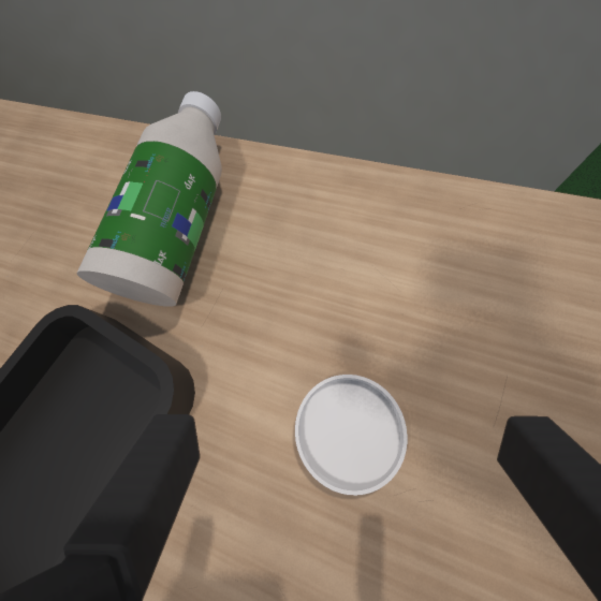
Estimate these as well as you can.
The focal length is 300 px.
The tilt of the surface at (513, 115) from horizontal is 90 deg.
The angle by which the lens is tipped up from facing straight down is 21 deg.
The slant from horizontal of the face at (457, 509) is 0 deg.
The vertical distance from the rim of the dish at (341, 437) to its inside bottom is 7 mm.
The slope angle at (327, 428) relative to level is 0 deg.
